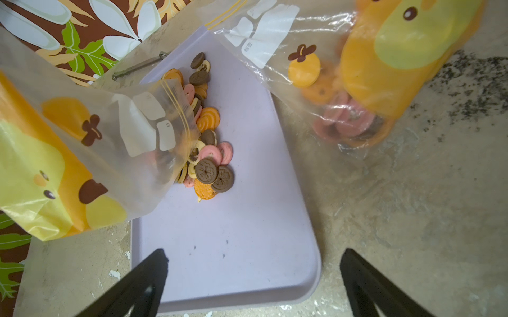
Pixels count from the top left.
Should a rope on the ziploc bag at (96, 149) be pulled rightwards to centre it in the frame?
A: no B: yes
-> B
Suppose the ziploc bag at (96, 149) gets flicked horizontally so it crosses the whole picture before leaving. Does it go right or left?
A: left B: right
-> B
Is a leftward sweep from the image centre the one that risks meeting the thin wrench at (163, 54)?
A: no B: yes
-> B
